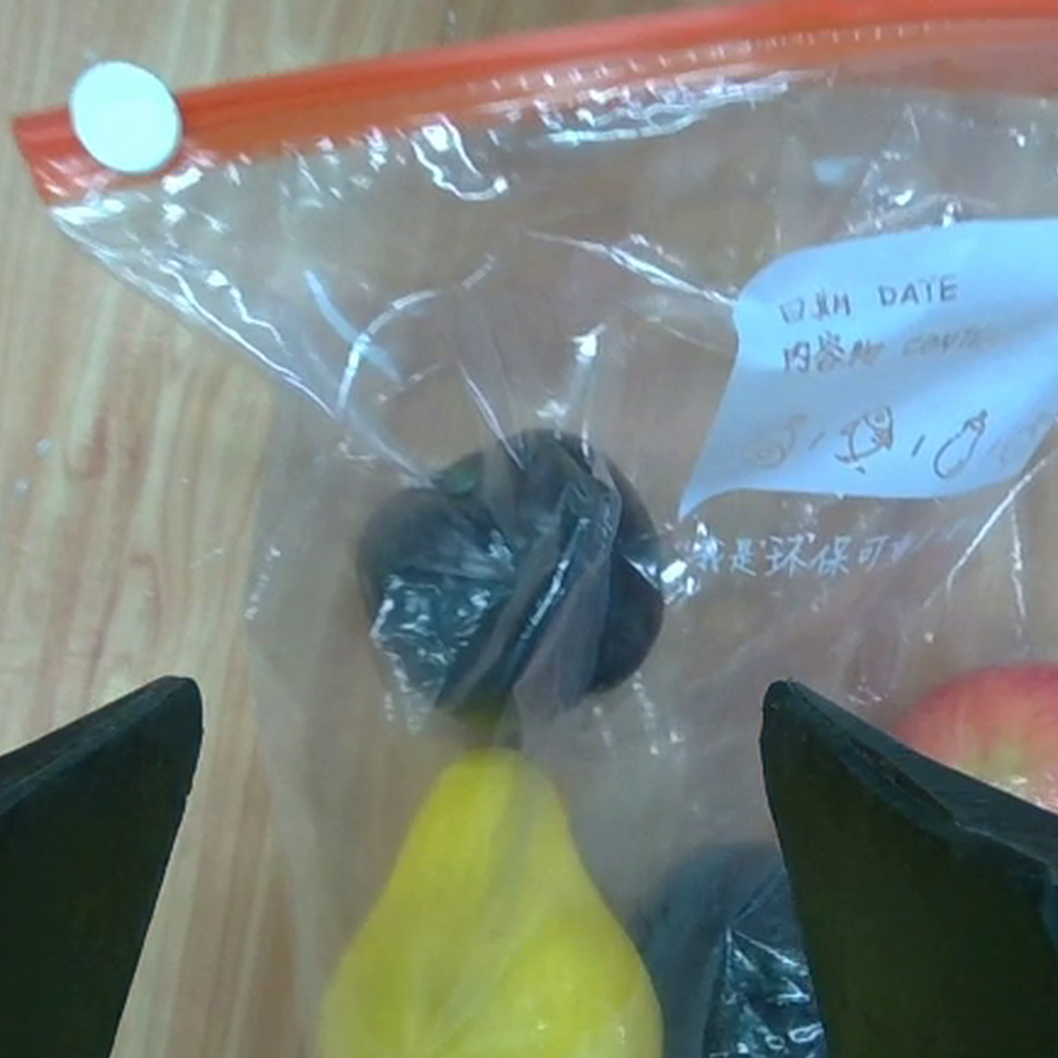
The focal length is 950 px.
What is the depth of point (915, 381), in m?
0.169
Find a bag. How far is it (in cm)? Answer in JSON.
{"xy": [710, 432], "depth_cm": 16.5}
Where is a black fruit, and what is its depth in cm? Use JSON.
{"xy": [515, 566], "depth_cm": 18.4}
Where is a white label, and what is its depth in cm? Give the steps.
Location: (910, 364)
Endpoints: (925, 230), (945, 495)
Size in the image = √((945 - 925)² + (495 - 230)²) = 266 px
Actual size ≈ 4.9 cm
Distance from the camera = focal length · actual size / size in the image = 950 · 4.9 / 266 = 17.5 cm
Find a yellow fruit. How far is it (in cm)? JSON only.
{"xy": [488, 1025], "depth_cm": 17.3}
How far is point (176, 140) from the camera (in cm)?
15.0
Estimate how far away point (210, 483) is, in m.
0.229
